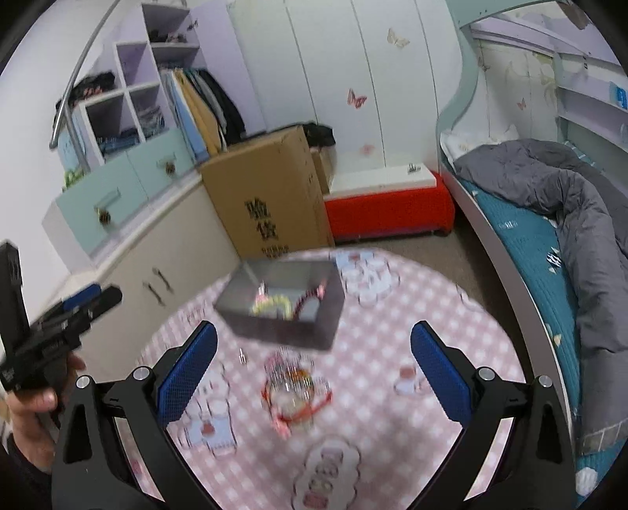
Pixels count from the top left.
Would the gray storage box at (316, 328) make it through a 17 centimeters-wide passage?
yes

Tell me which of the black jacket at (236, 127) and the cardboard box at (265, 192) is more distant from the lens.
the black jacket

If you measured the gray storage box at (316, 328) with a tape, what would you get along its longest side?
16.0 centimeters

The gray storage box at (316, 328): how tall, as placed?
6.7 centimeters

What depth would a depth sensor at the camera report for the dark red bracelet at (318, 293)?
33.8 centimeters

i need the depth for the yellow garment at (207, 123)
102.8 centimeters

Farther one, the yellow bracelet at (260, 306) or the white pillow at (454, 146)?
the white pillow

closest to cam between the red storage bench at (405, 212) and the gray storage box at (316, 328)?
the gray storage box

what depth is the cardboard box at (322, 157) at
130.3 centimeters

